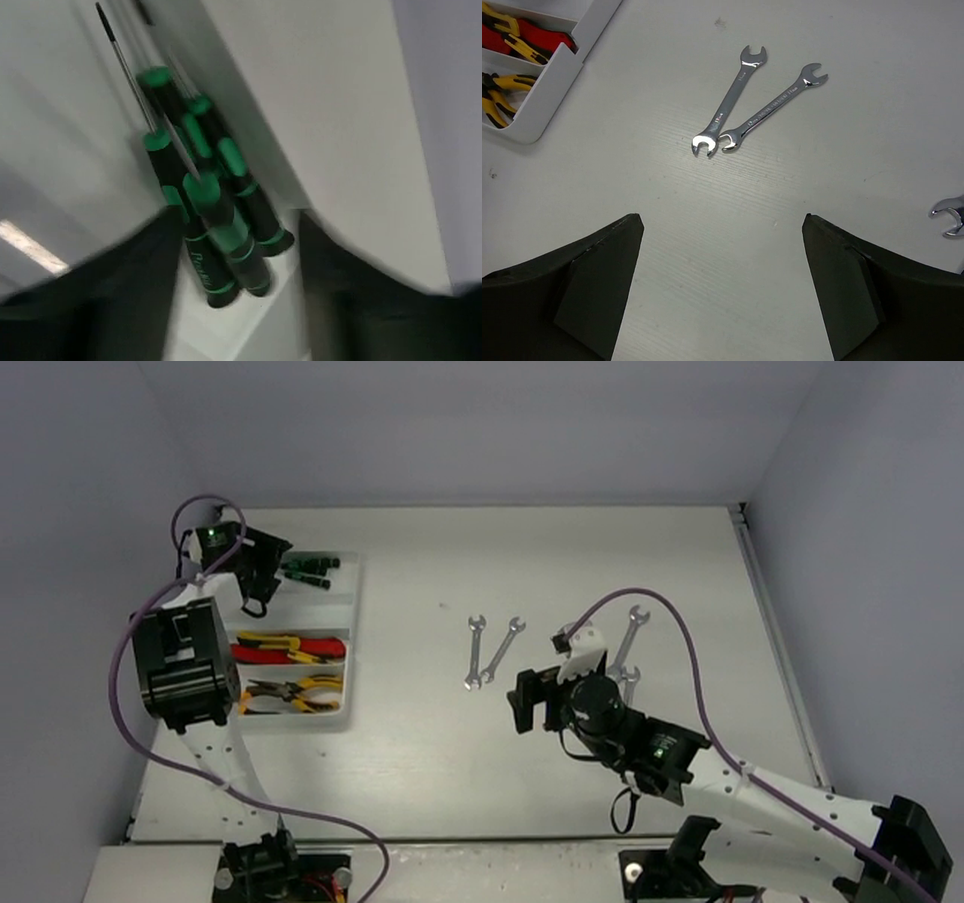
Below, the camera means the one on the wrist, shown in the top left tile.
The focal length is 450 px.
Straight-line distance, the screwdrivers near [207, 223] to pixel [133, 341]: 88 millimeters.
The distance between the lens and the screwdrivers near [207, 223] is 170 millimeters.
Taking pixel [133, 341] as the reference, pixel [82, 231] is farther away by 82 millimeters.
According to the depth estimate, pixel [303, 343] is 250 millimeters from the camera.
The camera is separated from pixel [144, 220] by 185 millimeters.
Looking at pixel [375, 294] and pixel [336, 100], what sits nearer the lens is pixel [375, 294].
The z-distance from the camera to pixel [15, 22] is 130 millimeters.
